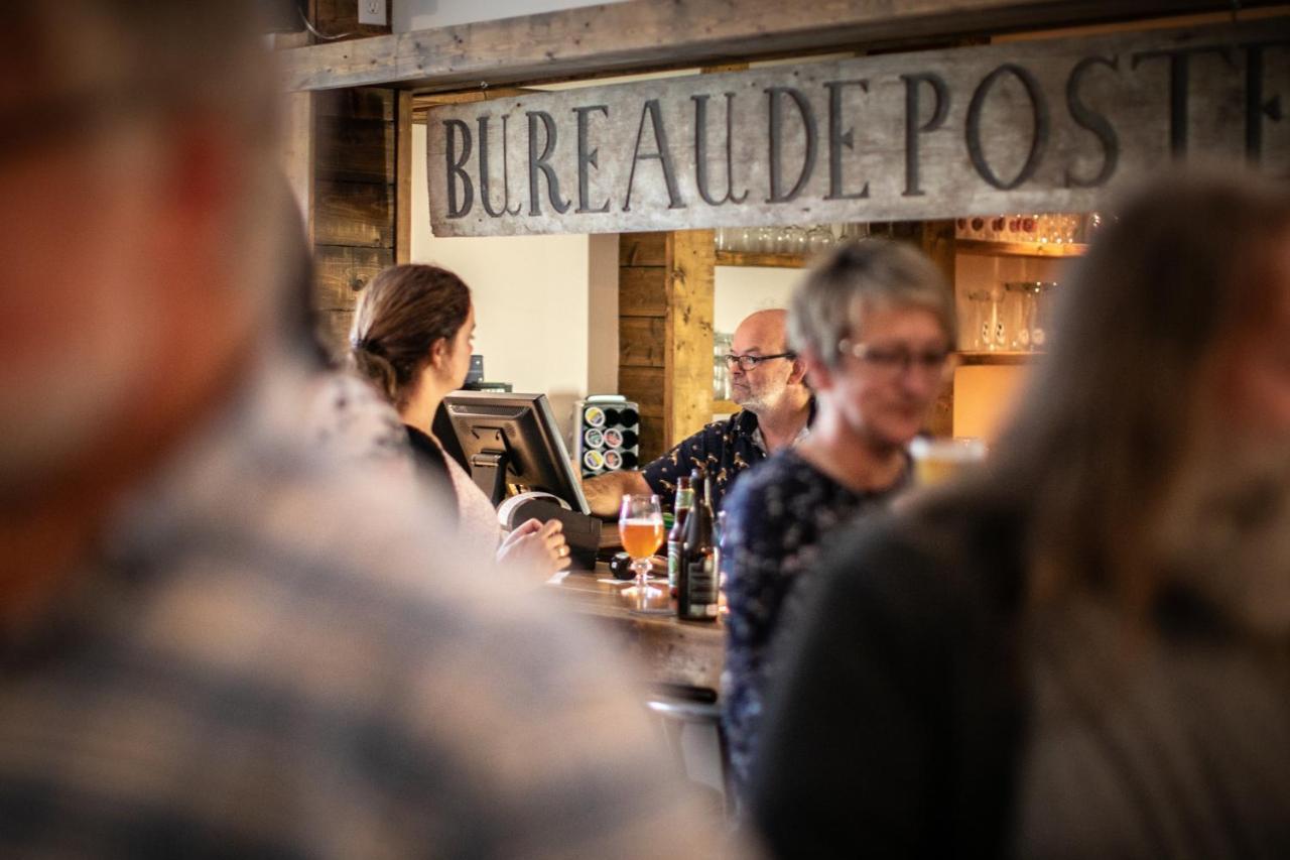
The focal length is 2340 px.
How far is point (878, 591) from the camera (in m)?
2.064
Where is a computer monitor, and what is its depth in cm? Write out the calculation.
Position in the image: (514, 446)
Edges: (449, 394), (590, 509)
Size in the image = √((590 − 449)² + (509 − 394)²) = 182 px
Real size ≈ 33.2 cm
Depth = focal length × real size ÷ size in the image = 2340 × 33.2 ÷ 182 = 426.9 cm
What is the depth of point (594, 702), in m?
1.643
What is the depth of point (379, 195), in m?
4.141
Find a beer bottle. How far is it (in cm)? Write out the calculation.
Position in the image: (698, 562)
Edges: (695, 620), (701, 479)
Size in the image = √((701 − 695)² + (620 − 479)²) = 141 px
Real size ≈ 21.9 cm
Depth = focal length × real size ÷ size in the image = 2340 × 21.9 ÷ 141 = 363.4 cm
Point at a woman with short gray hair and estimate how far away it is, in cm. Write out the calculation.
Position in the image: (843, 450)
Edges: (738, 782), (908, 248)
Size in the image = √((908 − 738)² + (782 − 248)²) = 560 px
Real size ≈ 65.1 cm
Depth = focal length × real size ÷ size in the image = 2340 × 65.1 ÷ 560 = 272.0 cm
